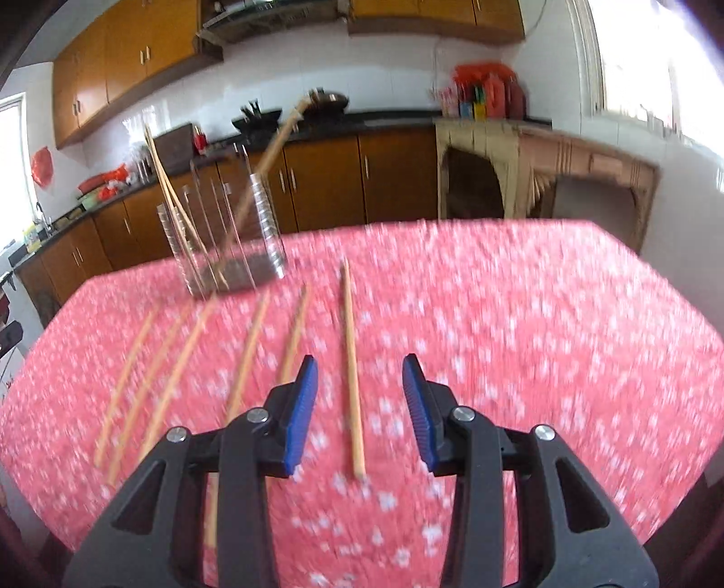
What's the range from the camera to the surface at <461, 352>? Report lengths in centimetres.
22.3 centimetres

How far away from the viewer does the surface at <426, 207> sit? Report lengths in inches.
58.3 inches

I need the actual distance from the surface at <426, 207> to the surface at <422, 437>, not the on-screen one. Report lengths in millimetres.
1542 millimetres

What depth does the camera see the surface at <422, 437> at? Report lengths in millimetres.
77 millimetres

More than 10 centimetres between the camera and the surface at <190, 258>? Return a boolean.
True

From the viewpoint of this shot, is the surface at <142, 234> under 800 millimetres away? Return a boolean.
False

